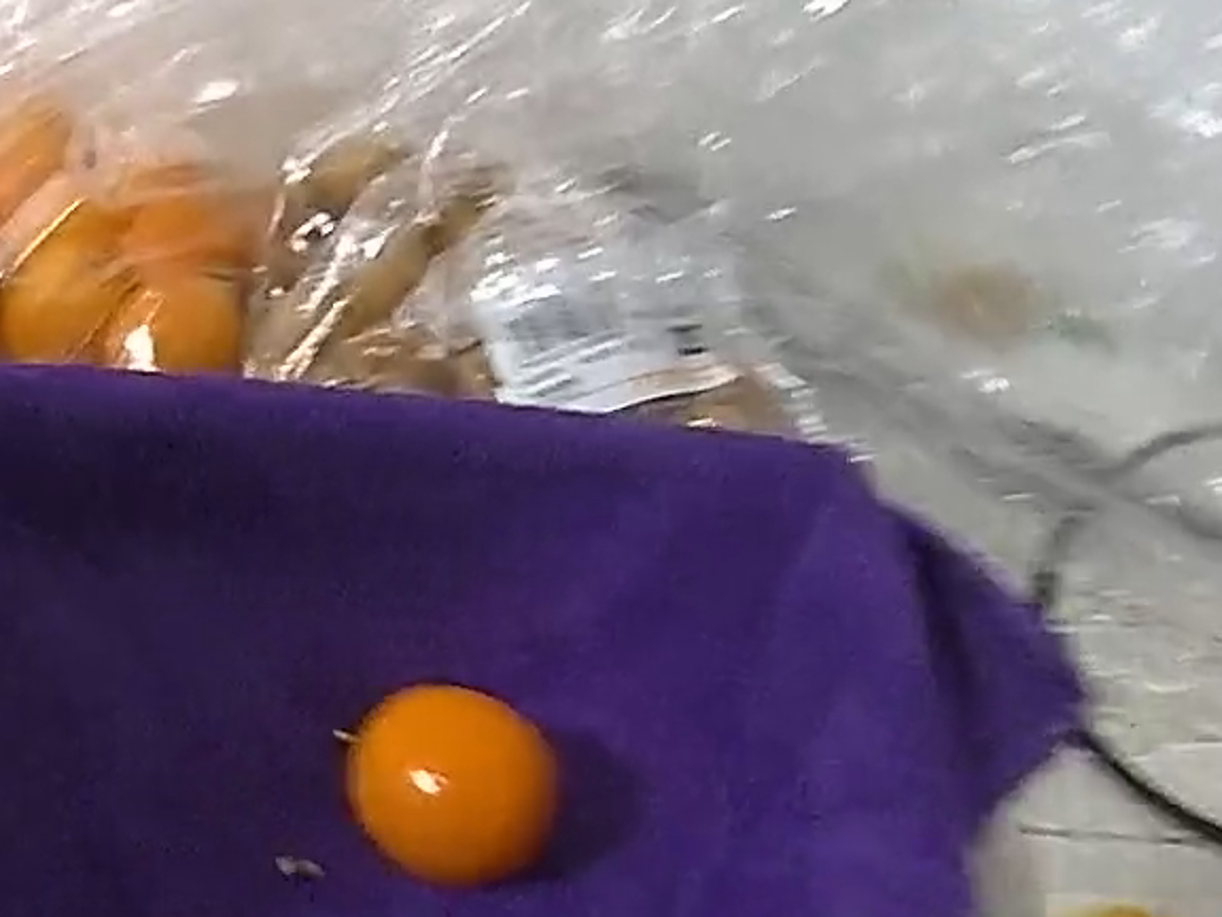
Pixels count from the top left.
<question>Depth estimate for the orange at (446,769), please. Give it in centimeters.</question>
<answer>19.7 cm</answer>
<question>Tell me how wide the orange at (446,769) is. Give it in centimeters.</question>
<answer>3.3 cm</answer>
